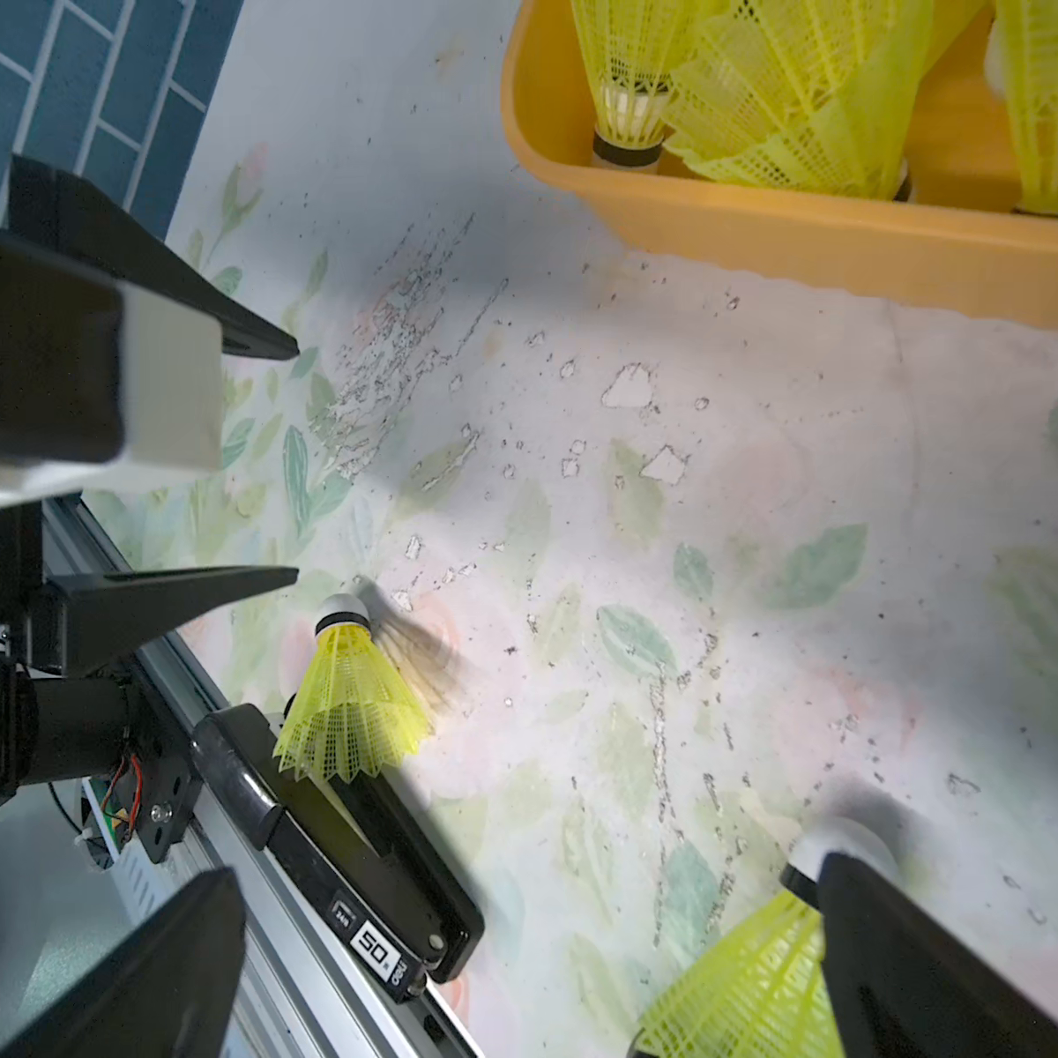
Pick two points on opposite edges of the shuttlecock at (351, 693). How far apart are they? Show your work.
Real size ~ 5.7 cm
Edges: (304, 678), (428, 719)
Apparent size = sqrt((428 - 304)**2 + (719 - 678)**2) = 131 px
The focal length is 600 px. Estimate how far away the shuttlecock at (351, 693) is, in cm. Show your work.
Distance from the camera = focal length * real size / apparent size = 600 * 5.7 / 131 = 26.1 cm
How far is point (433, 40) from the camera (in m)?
0.34
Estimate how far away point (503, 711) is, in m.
0.26
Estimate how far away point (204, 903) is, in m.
0.09
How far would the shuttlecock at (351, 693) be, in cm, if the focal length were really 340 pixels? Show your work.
Distance from the camera = focal length * real size / apparent size = 340 * 5.7 / 131 = 14.8 cm
